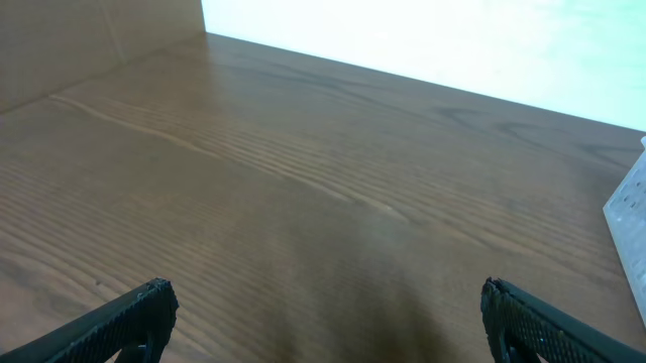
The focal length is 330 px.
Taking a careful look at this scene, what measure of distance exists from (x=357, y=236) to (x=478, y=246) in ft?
0.373

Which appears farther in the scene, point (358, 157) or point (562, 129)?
point (562, 129)

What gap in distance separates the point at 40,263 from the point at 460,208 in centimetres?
38.1

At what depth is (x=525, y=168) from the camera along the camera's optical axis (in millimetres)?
404

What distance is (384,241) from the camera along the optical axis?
0.990ft

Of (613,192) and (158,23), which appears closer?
(613,192)

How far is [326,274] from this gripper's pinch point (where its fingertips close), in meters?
0.181

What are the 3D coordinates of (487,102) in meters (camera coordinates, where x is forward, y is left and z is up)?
(0.535, -0.265, 0.131)

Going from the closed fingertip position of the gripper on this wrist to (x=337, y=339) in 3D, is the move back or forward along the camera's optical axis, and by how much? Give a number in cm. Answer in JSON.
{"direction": "forward", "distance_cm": 13.7}

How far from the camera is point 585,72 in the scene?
480 millimetres

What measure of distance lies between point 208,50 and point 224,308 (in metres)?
0.537

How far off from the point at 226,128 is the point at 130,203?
155mm

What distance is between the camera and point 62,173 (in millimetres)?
341

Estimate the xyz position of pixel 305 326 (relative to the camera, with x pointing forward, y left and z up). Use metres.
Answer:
(0.237, 0.015, -0.105)

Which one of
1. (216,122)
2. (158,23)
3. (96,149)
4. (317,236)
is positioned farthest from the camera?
(158,23)

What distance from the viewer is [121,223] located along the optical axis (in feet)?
0.973

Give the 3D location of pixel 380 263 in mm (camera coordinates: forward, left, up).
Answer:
(283, -47, -70)

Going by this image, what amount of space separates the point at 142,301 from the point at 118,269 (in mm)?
222

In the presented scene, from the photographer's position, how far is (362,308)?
0.251m

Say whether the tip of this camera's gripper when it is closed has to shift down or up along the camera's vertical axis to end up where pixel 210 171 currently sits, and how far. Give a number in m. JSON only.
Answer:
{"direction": "up", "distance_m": 0.045}

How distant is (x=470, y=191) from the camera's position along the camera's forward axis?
0.365 m

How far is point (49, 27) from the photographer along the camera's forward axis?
1.444 ft

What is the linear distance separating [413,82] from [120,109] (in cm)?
46.0

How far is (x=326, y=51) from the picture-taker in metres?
0.625

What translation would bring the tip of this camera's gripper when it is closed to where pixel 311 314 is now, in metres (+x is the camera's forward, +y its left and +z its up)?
(0.150, 0.010, -0.065)

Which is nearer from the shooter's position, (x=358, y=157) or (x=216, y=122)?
(x=358, y=157)

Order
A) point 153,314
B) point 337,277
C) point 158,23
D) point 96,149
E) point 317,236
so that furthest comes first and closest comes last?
point 158,23
point 96,149
point 317,236
point 337,277
point 153,314
